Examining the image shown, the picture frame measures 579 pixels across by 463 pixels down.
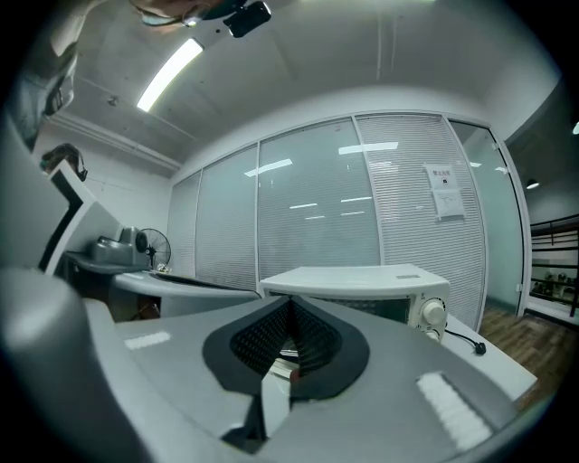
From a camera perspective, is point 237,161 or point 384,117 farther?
point 237,161

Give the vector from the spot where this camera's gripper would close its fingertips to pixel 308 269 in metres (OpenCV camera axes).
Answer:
(0.066, 0.091, 0.367)

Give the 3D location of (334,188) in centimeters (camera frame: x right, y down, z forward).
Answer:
(34.3, -33.5, 106.4)

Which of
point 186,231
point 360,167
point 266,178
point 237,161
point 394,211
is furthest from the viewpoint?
point 186,231

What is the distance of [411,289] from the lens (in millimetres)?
177

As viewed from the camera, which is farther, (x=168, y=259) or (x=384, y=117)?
(x=168, y=259)

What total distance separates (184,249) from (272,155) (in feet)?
6.103

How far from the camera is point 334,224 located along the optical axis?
3.389 ft

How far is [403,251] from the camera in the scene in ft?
2.679

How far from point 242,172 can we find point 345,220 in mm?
1225

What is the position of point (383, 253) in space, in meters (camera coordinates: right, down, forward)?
(0.651, 0.174, 0.868)

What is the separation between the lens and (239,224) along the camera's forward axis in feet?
4.541

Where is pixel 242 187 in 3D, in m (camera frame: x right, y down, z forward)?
(-0.559, -0.466, 1.431)

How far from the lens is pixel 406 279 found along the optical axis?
0.209 m

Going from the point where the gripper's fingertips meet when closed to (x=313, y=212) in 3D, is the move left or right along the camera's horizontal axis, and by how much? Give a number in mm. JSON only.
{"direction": "right", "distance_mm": 181}

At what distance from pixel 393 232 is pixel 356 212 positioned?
307 mm

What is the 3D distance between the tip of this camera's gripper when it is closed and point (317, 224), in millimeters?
1003

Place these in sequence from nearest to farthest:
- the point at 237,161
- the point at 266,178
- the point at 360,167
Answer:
1. the point at 360,167
2. the point at 266,178
3. the point at 237,161

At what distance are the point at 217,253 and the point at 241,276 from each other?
0.428 metres

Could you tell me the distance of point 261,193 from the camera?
132.3cm

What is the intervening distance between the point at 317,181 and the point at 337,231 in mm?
463

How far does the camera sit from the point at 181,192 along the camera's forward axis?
198.6 cm

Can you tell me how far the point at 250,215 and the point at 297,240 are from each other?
565mm

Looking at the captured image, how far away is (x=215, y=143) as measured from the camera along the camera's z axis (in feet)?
5.752

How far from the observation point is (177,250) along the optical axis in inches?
72.63

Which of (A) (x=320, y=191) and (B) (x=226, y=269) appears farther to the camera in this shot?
(B) (x=226, y=269)

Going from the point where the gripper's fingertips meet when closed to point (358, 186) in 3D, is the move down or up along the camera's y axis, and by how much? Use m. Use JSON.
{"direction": "up", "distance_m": 0.391}
